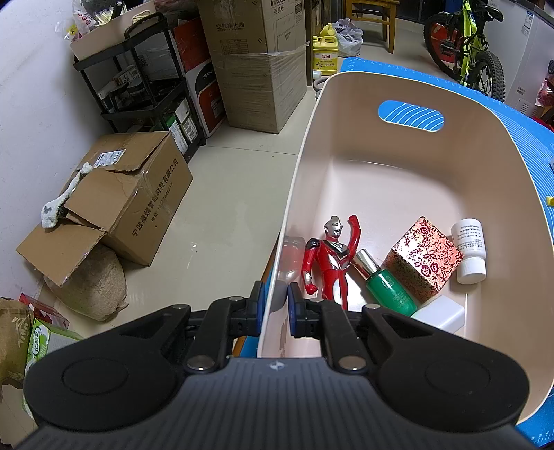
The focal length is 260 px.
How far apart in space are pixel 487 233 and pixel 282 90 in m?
0.912

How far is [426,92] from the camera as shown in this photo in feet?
0.722

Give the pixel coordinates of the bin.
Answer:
(305, 166)

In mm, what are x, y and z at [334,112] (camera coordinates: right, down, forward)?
(61, -123, 255)

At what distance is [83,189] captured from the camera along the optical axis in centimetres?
61.0

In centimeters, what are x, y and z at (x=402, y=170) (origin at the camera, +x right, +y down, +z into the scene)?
(16.0, -7.1, 30.1)

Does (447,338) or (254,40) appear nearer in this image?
(447,338)

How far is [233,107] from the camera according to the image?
0.993m

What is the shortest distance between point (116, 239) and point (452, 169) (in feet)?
2.511

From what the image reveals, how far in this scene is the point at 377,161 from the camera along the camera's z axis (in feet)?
1.004

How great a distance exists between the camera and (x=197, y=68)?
813mm

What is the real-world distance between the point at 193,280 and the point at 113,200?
338mm

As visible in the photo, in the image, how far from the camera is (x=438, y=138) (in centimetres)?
25.6

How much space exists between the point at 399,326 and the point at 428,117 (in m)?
0.421

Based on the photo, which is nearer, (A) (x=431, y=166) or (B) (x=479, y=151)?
(B) (x=479, y=151)

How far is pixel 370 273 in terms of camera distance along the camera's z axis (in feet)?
0.721

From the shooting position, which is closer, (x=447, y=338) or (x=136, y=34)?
(x=447, y=338)

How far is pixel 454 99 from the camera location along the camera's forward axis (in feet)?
0.690
